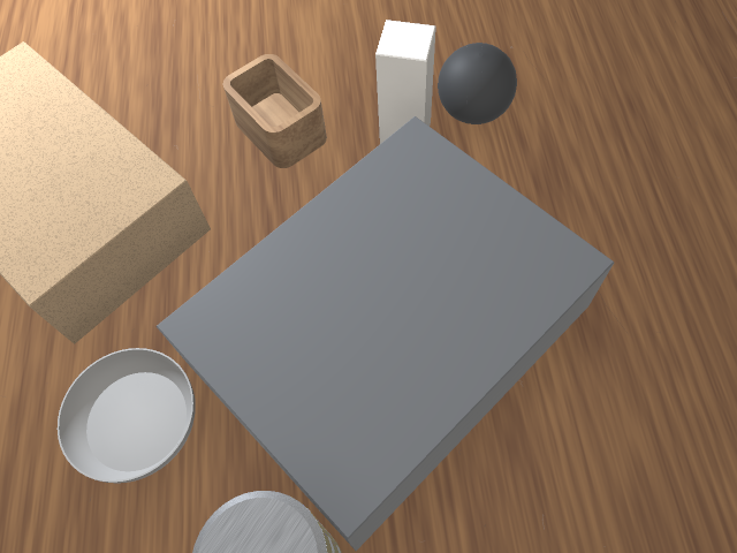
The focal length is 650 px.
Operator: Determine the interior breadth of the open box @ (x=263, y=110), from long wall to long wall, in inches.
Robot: 1.7
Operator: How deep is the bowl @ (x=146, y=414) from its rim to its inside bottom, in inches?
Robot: 0.8
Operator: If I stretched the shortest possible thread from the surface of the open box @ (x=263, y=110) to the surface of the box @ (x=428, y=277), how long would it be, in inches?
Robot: 3.1
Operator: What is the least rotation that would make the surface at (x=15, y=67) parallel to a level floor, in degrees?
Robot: 0
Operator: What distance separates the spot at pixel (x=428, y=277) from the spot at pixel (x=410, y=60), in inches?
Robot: 6.4
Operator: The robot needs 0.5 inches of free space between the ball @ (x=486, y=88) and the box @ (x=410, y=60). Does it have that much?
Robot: No.
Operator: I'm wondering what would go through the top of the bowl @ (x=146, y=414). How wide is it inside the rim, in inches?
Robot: 3.5
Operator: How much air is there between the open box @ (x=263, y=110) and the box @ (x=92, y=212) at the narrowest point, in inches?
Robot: 3.1
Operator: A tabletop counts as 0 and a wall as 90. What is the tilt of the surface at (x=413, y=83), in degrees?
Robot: 90
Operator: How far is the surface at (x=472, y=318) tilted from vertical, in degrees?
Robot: 90
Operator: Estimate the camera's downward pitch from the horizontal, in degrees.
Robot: 62
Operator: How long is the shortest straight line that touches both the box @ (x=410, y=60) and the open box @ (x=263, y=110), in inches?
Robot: 1.9
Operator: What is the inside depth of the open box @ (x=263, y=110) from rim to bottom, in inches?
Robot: 1.6
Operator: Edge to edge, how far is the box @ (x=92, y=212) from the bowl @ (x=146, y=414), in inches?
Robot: 1.6
